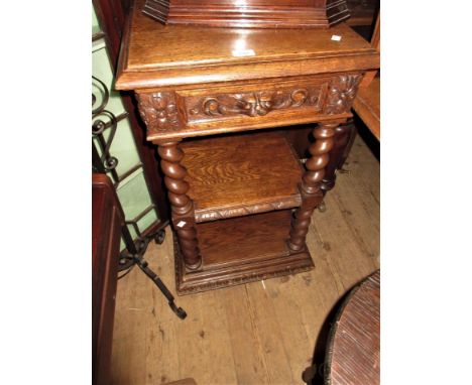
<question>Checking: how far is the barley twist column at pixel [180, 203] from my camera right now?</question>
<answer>37.1 inches</answer>
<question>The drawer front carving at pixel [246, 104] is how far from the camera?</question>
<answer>30.1 inches</answer>
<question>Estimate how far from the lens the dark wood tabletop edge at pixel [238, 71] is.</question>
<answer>27.3 inches</answer>
